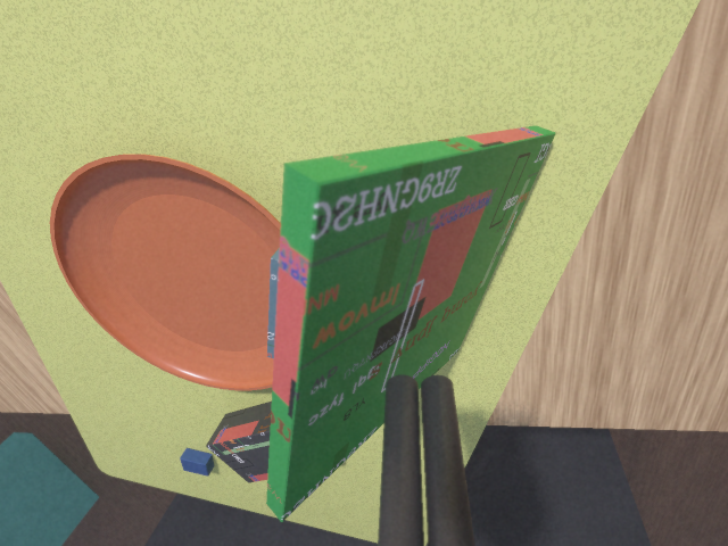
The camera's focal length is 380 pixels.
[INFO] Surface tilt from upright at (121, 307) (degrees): 69°
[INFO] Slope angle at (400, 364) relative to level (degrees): 60°
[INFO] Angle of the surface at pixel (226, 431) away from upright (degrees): 0°
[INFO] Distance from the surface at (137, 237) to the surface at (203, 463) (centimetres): 26.9 cm
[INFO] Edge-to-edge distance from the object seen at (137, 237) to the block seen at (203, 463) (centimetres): 14.4 cm
